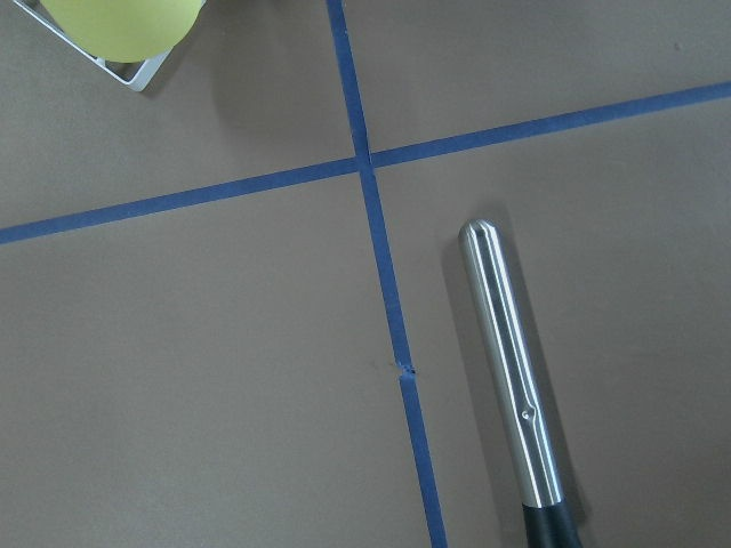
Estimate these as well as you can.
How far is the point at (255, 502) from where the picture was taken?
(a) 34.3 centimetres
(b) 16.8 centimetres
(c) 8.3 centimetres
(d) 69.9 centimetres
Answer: (a) 34.3 centimetres
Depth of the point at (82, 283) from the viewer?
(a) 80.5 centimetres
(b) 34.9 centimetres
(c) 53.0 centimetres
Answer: (b) 34.9 centimetres
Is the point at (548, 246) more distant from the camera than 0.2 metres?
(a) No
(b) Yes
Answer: (b) Yes
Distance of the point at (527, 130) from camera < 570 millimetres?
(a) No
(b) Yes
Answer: (b) Yes
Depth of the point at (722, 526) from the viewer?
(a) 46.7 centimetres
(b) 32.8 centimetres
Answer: (b) 32.8 centimetres
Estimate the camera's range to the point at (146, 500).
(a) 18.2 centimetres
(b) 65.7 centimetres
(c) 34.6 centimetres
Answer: (c) 34.6 centimetres
